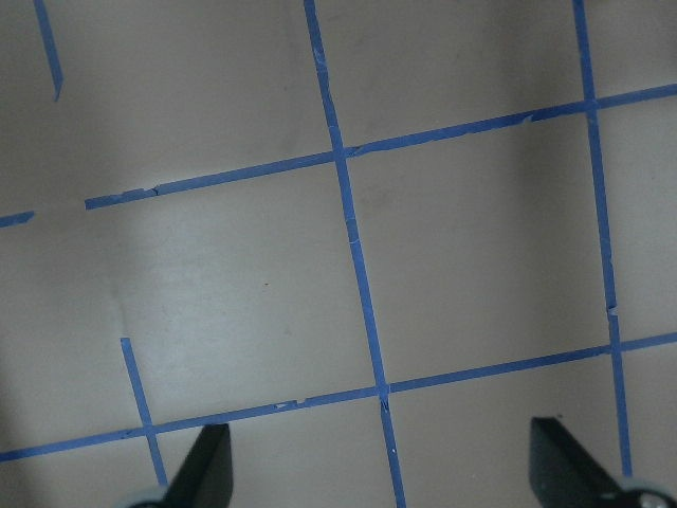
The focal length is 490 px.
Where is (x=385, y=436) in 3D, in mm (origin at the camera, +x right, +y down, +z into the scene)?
(47, 189, 511)

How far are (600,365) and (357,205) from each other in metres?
0.294

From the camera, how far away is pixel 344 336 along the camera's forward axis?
49.4cm

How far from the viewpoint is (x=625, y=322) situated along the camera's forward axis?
488mm

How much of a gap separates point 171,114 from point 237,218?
11.3cm

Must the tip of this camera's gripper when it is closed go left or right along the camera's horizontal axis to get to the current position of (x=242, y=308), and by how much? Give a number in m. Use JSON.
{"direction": "left", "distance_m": 0.109}

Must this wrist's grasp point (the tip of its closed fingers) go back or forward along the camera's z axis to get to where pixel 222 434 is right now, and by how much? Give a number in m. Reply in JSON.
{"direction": "back", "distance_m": 0.019}

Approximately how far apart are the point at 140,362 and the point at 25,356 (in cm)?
11.8

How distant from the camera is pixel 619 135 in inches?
18.06

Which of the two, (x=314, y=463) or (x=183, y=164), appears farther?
(x=314, y=463)

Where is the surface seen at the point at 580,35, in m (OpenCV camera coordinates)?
(0.217, -0.198, 0.445)

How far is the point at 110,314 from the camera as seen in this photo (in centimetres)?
49.2

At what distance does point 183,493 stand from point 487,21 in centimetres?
45.7

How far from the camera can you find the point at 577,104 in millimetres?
455

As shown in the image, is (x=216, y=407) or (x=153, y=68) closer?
(x=153, y=68)

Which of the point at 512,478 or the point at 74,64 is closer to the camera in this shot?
the point at 74,64

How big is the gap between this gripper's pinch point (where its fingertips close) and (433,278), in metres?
0.334

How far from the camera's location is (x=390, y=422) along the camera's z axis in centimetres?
50.8

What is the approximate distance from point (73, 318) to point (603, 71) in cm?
56.1

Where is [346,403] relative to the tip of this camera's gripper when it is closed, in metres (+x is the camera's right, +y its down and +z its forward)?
(-0.006, 0.096, 0.345)

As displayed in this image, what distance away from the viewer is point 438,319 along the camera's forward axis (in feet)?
1.606

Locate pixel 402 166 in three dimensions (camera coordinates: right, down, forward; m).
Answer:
(0.058, -0.083, 0.466)

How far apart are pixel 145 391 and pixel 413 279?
0.971 ft

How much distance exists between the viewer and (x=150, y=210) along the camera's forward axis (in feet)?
1.558

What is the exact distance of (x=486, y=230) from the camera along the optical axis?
47.5cm
